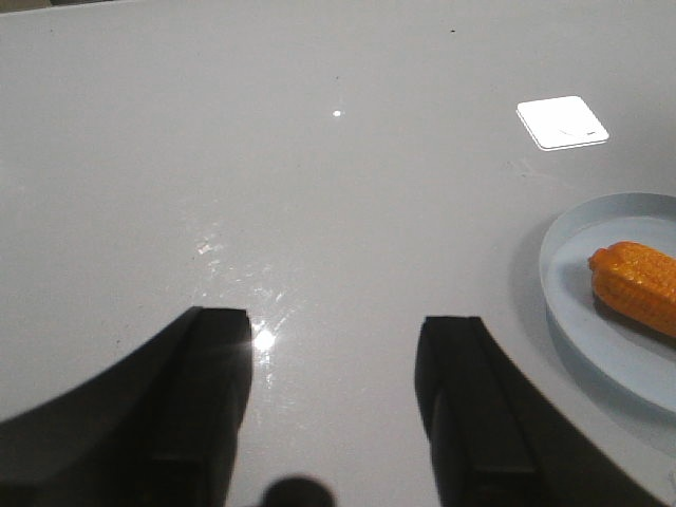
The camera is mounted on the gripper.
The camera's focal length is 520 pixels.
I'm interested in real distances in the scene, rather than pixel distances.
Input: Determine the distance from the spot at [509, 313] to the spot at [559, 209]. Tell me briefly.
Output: About 117 millimeters apart.
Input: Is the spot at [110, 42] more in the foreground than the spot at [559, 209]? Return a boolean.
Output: False
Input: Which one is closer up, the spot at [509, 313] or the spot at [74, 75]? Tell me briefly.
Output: It looks like the spot at [509, 313] is nearer.
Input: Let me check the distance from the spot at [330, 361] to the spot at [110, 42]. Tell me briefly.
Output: I get 506 millimeters.
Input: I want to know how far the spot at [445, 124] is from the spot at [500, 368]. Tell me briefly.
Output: Straight line: 443 millimeters.
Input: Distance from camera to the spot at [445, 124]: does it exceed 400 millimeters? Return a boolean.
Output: True
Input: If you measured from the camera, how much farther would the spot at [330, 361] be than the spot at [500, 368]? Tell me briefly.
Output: by 251 millimeters
